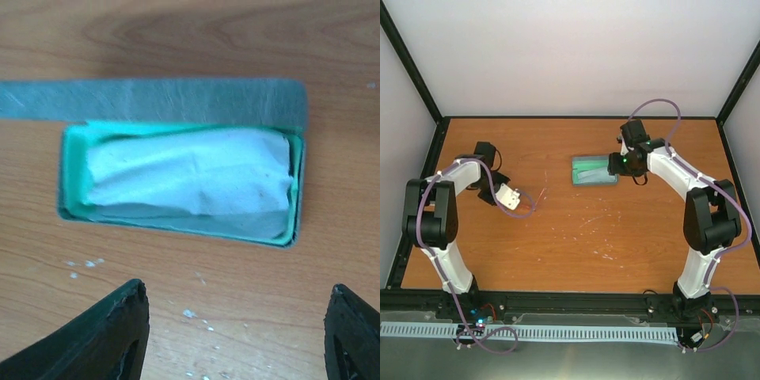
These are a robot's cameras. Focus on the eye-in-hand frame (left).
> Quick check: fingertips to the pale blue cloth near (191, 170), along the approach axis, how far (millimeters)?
108 millimeters
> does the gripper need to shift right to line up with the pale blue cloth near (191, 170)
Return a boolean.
false
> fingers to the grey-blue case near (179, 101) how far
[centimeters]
7.3 centimeters
